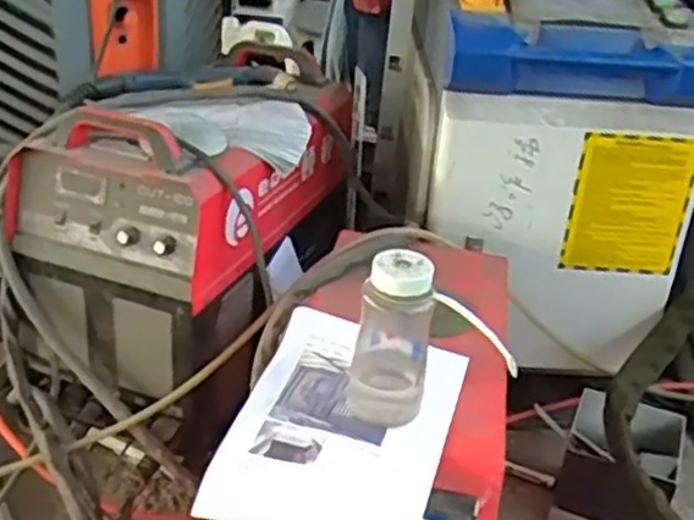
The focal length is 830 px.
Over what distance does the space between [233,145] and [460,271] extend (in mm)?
358

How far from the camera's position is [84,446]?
3.913ft

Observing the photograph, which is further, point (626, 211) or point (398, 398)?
point (626, 211)

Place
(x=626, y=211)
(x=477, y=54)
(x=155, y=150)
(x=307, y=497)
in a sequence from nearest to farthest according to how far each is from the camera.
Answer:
(x=307, y=497) → (x=155, y=150) → (x=477, y=54) → (x=626, y=211)

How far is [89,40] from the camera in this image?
4.354ft

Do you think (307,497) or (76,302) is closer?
(307,497)

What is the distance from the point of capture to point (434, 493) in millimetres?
829

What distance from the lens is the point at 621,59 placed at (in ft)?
4.01

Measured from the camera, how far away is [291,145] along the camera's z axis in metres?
1.19

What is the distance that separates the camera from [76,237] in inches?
44.82

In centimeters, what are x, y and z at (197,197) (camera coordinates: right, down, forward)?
(-18.9, -8.0, 105.7)

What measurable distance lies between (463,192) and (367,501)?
0.59 metres

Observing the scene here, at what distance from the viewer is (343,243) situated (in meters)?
1.16

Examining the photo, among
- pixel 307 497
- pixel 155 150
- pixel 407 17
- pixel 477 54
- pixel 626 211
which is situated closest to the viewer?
pixel 307 497

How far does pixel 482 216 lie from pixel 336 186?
245 mm

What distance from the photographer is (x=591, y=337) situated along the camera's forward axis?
4.638 feet

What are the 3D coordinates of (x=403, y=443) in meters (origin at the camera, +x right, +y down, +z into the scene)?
(0.058, 0.188, 0.850)

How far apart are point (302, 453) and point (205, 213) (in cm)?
39.1

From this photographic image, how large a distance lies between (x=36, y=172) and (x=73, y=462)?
15.95 inches

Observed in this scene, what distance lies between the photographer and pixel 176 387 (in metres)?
1.16

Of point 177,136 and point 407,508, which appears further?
point 177,136

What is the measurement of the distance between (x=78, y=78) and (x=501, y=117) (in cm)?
67.4

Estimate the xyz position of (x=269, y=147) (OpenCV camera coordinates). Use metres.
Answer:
(-0.109, -0.159, 1.173)
